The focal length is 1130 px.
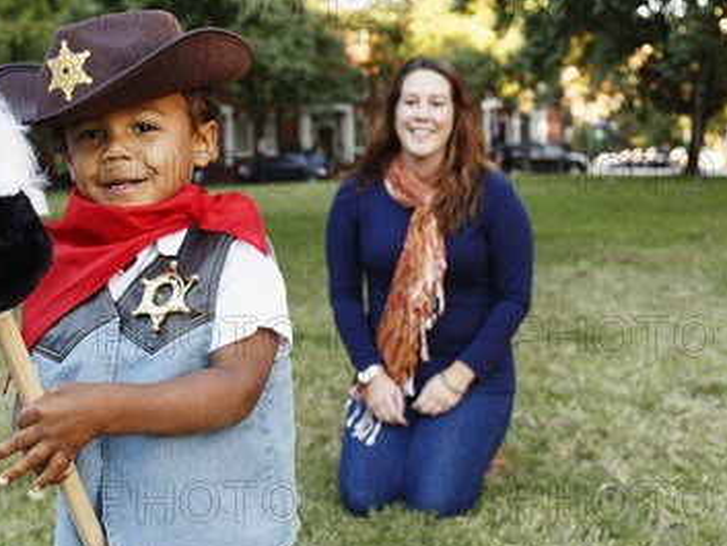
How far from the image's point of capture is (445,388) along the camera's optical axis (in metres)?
4.74

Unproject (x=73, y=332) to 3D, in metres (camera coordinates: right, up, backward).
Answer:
(-0.57, -0.12, -2.19)

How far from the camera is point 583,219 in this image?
18560mm

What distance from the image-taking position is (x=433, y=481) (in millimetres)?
4565

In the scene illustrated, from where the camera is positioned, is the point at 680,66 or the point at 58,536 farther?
the point at 680,66

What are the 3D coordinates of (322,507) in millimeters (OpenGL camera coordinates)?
(-169, -954, -4626)

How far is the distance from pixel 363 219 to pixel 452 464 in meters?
1.15

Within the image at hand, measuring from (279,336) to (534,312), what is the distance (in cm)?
759

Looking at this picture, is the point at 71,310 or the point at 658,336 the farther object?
the point at 658,336

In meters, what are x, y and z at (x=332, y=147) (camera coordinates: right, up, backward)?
(-1.53, 6.21, -55.52)

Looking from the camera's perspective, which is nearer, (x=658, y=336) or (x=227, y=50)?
(x=227, y=50)

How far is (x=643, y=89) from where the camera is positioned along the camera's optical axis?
35.6 metres

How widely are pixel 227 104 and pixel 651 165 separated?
16.6 m

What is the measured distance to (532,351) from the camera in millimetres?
7711

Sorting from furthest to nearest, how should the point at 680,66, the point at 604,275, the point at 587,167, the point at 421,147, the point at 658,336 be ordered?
the point at 587,167 > the point at 680,66 > the point at 604,275 > the point at 658,336 > the point at 421,147

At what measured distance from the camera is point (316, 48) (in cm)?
4039

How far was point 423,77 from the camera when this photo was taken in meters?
4.72

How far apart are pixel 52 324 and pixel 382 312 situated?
2899mm

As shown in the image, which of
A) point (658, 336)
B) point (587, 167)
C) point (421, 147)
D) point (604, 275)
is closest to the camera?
point (421, 147)

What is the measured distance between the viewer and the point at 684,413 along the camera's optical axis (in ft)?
19.9

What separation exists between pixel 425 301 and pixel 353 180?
0.69 m

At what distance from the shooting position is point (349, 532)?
4344mm

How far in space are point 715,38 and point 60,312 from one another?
28.6m
